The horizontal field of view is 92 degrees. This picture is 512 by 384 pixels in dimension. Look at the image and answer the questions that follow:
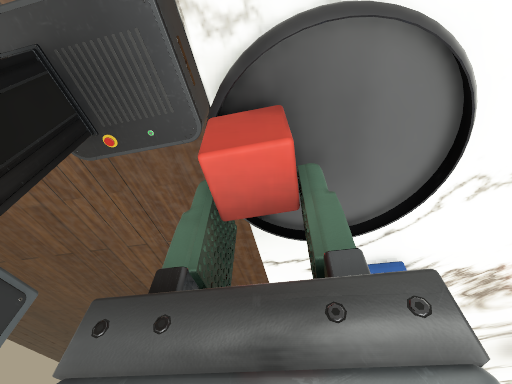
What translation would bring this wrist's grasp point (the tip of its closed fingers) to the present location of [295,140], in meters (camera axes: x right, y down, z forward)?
(0.018, -0.032, 0.005)

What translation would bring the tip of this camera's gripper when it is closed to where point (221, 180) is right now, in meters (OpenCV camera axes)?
(-0.017, -0.008, -0.039)

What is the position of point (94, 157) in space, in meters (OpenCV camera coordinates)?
(-0.585, -0.125, 0.899)

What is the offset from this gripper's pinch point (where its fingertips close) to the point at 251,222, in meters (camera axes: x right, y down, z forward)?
(-0.007, 0.016, 0.032)

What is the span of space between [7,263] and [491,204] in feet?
8.593

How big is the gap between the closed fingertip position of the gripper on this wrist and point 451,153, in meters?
0.106

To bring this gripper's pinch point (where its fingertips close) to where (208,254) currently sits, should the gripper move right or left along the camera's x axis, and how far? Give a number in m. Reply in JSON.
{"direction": "left", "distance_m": 0.022}

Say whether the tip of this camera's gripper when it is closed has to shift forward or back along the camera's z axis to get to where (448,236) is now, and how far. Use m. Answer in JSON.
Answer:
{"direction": "forward", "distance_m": 0.056}

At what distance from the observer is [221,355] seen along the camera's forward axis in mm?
55

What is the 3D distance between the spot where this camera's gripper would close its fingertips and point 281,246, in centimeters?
8.1

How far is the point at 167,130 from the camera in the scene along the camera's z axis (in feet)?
2.700

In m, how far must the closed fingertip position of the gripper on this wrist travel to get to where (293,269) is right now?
0.114

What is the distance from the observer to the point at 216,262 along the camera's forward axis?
0.103 metres

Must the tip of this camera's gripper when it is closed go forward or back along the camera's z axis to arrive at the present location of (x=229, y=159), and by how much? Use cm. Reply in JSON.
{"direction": "back", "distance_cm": 4.5}

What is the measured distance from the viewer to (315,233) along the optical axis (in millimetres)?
84

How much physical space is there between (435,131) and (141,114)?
2.723 feet

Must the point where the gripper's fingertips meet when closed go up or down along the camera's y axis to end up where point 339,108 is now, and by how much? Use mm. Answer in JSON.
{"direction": "up", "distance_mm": 46}

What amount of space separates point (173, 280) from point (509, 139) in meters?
0.183

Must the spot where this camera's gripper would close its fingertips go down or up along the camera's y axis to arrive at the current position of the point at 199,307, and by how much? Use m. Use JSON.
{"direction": "down", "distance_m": 0.026}

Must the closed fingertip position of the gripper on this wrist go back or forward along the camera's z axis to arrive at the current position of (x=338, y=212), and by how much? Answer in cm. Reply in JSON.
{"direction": "back", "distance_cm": 4.3}
